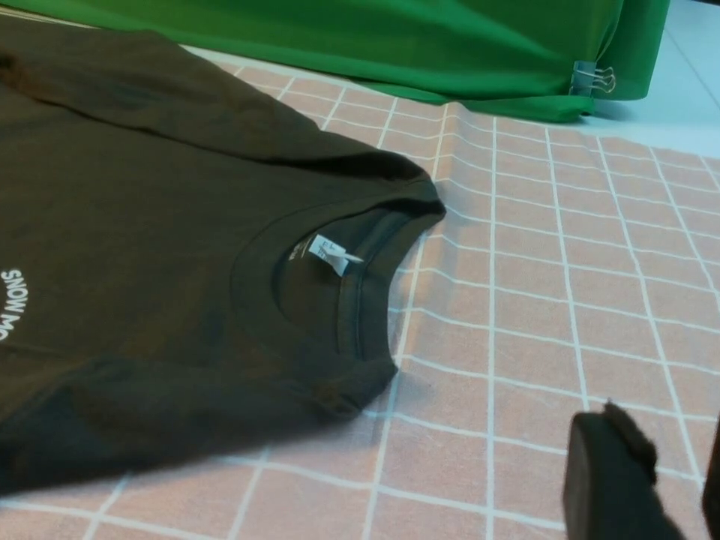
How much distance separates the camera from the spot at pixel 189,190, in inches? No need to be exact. around 18 inches
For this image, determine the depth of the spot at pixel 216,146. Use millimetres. around 502 millimetres
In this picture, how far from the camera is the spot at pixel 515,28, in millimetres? around 649 millimetres
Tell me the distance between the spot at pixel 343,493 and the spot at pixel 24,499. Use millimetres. around 118 millimetres
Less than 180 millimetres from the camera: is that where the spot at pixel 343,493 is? nope
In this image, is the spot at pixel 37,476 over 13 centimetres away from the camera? yep
